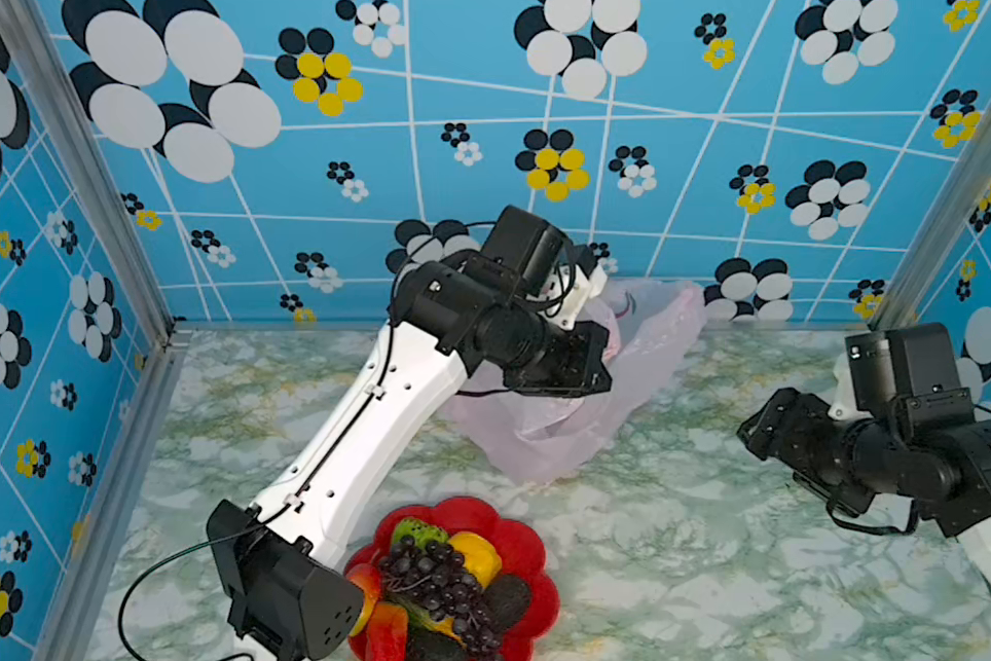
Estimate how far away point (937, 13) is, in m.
0.883
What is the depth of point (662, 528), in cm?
99.9
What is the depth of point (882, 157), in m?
1.036
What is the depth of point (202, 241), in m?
1.146
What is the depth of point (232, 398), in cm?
114.2
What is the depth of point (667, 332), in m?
0.878
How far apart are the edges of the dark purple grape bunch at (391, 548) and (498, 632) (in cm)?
15.5
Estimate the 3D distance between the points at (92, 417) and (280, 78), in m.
0.560
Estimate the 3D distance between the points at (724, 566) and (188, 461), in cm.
74.0
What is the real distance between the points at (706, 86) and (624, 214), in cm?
21.0
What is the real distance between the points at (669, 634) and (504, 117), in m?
0.688
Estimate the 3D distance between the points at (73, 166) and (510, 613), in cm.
80.6
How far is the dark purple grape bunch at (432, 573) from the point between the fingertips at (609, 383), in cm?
29.0
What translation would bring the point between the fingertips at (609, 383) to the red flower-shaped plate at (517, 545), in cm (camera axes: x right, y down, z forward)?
-8.6, 19.7, 15.3
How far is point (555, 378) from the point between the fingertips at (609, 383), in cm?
10.2
